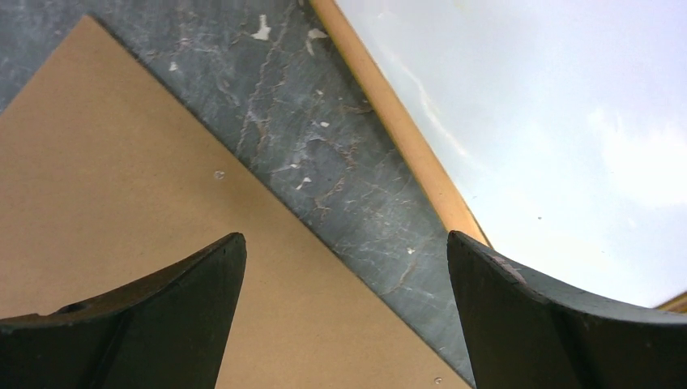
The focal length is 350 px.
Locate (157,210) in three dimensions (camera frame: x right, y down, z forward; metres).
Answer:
(-0.104, 0.008, 0.189)

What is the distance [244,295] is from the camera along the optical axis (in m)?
0.214

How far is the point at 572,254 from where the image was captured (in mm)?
214

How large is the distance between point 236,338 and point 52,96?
0.167 meters

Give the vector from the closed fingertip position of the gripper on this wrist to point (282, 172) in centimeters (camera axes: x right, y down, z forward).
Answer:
(-3.4, -3.1, 3.8)

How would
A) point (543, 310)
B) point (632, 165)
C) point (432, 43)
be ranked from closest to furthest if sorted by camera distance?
point (543, 310) → point (432, 43) → point (632, 165)

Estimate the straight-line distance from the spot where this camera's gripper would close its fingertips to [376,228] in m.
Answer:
0.056

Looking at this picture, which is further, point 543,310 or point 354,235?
point 354,235

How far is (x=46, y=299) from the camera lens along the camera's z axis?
0.210 meters

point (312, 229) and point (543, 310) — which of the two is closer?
point (543, 310)

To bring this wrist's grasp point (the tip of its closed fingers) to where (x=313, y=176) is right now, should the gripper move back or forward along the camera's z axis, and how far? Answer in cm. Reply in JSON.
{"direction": "forward", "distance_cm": 4.0}

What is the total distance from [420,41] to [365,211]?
92 mm

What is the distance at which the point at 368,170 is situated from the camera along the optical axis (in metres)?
0.189

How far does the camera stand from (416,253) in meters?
0.209

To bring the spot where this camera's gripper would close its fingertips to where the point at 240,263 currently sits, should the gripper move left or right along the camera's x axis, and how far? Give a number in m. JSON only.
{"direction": "left", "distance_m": 0.042}

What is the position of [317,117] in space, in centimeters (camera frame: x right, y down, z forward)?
(-1.6, -4.0, 17.8)

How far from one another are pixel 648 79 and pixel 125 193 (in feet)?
0.913

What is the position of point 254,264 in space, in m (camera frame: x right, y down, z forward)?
(-0.055, 0.041, 0.206)

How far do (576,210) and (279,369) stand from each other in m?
0.214

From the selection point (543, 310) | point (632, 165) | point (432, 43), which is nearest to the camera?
point (543, 310)

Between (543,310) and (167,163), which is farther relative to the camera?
(167,163)

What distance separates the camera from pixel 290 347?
231 millimetres

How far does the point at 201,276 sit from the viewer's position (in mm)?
103

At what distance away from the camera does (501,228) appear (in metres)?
0.205

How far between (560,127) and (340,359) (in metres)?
0.195

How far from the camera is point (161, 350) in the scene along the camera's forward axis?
82 millimetres

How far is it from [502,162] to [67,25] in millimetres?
222
